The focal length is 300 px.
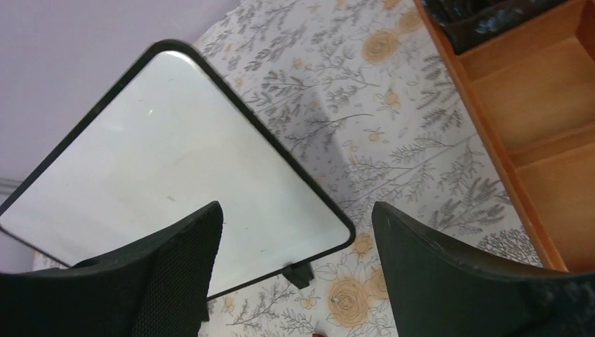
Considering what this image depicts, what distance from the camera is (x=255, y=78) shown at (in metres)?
0.42

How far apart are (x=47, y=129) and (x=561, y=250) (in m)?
0.84

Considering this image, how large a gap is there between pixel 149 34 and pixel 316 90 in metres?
0.34

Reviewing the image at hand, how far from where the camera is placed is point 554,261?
17.6 centimetres

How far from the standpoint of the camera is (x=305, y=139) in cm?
35.3

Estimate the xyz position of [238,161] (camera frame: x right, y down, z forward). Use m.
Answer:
(-0.044, -0.007, 0.219)

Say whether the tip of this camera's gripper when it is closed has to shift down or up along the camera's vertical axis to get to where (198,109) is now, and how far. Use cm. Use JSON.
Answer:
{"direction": "up", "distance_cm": 5.8}

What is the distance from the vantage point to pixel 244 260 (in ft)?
0.96

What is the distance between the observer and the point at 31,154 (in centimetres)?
68.6

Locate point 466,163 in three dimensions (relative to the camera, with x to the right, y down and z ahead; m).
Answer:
(0.142, -0.007, 0.257)

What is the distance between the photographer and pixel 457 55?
238 mm

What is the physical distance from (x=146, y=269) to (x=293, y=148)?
0.949 feet

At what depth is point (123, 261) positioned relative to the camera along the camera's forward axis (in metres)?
0.07

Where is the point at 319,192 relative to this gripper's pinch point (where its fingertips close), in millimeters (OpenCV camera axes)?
(16, -3, 84)

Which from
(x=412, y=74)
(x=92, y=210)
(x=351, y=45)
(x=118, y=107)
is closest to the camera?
(x=118, y=107)

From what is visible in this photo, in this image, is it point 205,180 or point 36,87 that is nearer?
point 205,180

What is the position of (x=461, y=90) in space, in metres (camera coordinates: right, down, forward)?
(0.130, -0.066, 0.244)

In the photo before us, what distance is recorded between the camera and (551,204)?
217 millimetres

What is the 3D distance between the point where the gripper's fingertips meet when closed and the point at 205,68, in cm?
10.2

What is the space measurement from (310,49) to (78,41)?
0.39 metres

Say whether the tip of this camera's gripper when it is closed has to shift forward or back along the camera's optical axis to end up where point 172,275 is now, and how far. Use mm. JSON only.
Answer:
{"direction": "back", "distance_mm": 57}

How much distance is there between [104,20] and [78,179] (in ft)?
1.15

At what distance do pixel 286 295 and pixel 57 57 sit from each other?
0.53 m

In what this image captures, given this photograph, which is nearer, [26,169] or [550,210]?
[550,210]

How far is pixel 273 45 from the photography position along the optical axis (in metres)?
0.42

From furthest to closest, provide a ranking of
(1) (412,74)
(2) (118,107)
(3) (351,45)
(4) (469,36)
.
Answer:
(3) (351,45)
(1) (412,74)
(4) (469,36)
(2) (118,107)
